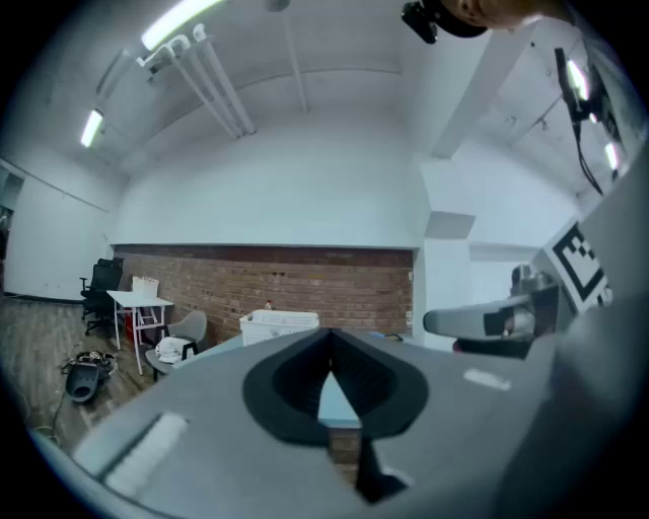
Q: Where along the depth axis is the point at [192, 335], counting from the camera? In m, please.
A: 0.988 m.
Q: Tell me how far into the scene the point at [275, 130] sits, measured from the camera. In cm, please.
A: 140.5 cm.
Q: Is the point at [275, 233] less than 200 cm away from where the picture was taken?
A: Yes.
